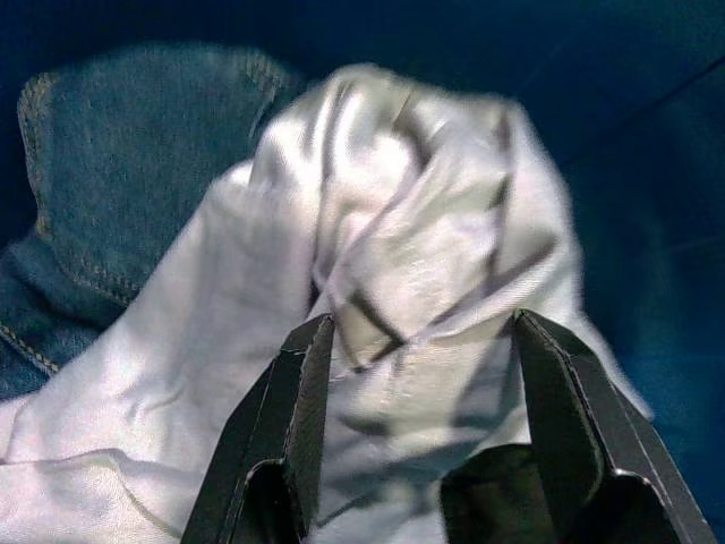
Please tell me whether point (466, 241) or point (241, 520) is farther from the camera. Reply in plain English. Point (466, 241) is more distant.
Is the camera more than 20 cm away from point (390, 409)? No.
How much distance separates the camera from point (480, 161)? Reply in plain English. About 12 cm.
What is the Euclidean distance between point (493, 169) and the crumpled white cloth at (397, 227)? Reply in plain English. approx 3 cm
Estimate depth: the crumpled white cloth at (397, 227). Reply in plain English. It's about 11 cm away.
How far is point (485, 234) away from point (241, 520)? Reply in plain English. They're about 8 cm apart.
